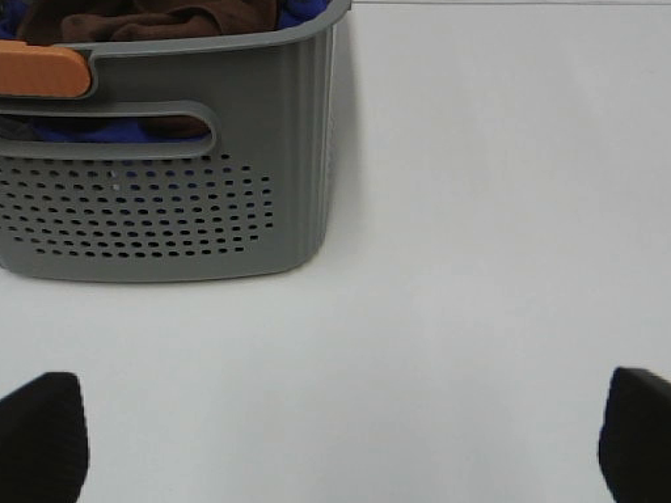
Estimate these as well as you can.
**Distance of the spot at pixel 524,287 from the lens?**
Approximately 45.3 centimetres.

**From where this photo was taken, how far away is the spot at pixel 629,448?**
Somewhere near 11.2 centimetres.

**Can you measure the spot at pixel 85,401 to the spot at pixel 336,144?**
I'd say 28.2 centimetres.

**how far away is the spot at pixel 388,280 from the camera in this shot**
Roughly 45.5 centimetres from the viewpoint.

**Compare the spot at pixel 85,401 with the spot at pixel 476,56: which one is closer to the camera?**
That's the spot at pixel 85,401.

